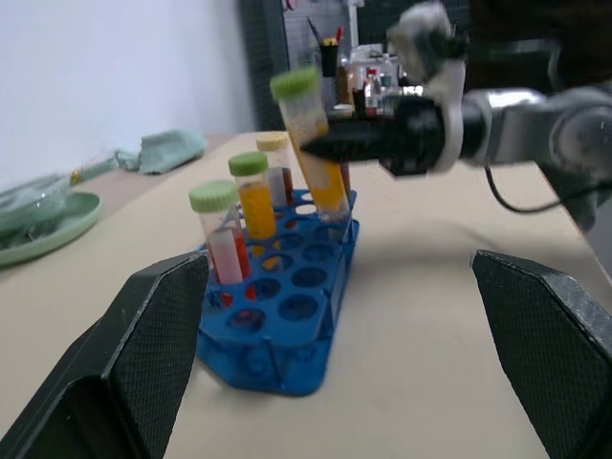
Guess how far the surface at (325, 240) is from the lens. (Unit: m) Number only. 0.337
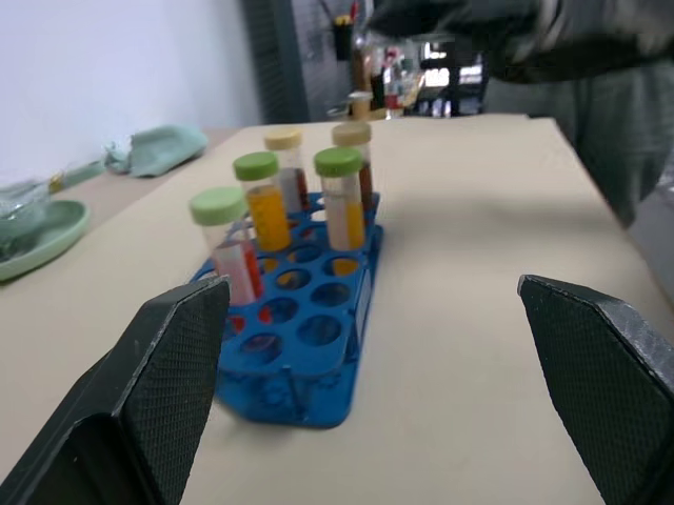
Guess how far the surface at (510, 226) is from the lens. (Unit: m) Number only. 0.414
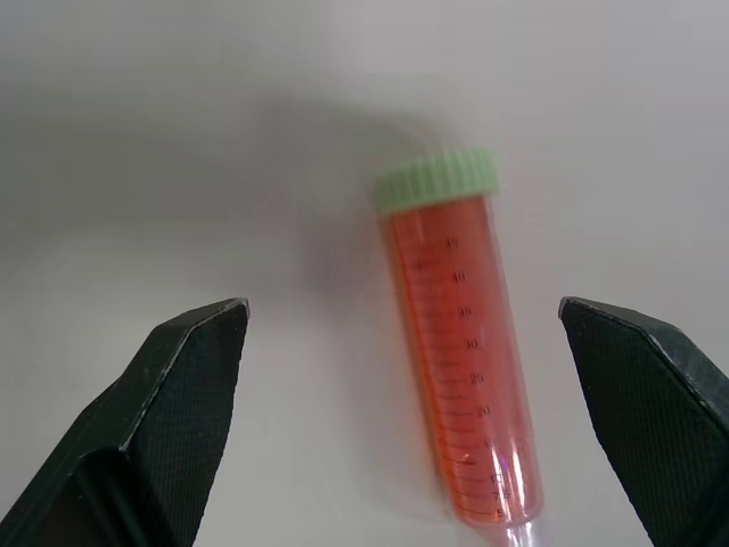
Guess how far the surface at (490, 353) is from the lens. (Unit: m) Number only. 0.126
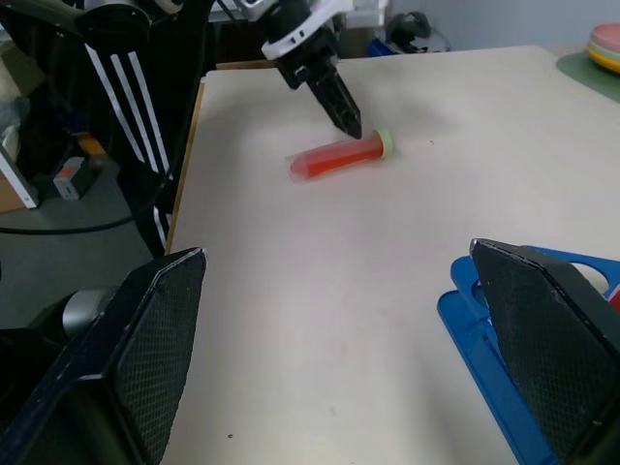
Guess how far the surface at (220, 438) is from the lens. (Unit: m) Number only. 0.226
